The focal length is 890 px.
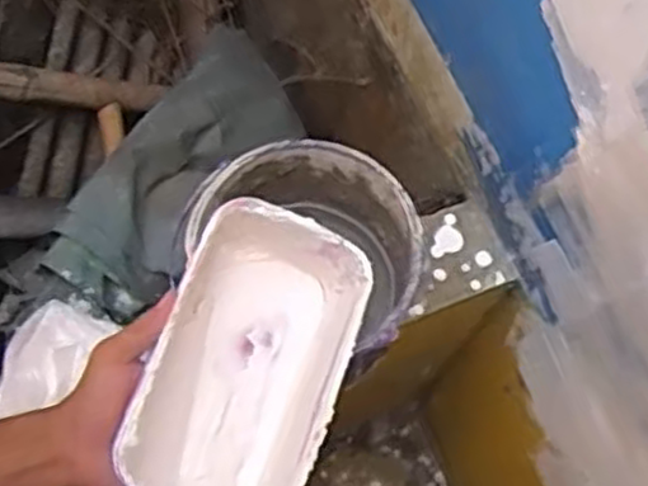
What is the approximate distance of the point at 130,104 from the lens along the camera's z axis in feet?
4.769

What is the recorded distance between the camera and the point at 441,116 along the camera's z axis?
93.1 centimetres

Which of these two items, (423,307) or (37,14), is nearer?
(423,307)

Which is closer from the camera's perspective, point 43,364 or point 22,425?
point 22,425

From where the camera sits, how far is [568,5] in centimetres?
62.0

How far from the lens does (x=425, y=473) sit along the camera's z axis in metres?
1.527

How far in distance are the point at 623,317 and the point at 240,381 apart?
0.325 m

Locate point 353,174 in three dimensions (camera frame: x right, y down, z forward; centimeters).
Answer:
(2.5, -5.8, 75.7)

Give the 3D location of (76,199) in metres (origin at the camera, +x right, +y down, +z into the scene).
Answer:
(-0.315, -0.055, 1.116)

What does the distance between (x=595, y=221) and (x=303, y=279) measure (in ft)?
0.803

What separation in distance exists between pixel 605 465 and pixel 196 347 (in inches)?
19.63

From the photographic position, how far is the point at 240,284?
60.5 centimetres

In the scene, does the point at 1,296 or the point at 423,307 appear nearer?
the point at 423,307

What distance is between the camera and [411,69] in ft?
3.152

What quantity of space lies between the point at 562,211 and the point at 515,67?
124mm

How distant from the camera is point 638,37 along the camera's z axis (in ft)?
1.860

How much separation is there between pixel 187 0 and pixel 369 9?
618 millimetres

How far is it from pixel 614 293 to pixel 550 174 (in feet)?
0.352

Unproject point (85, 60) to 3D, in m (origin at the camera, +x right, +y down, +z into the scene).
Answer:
(-0.393, -0.302, 1.447)

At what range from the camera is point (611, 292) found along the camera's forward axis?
73.2cm

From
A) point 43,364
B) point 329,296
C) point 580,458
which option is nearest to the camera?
point 329,296

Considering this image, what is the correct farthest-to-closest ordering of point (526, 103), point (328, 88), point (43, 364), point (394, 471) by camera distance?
point (394, 471) → point (328, 88) → point (43, 364) → point (526, 103)

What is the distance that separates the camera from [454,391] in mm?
1330
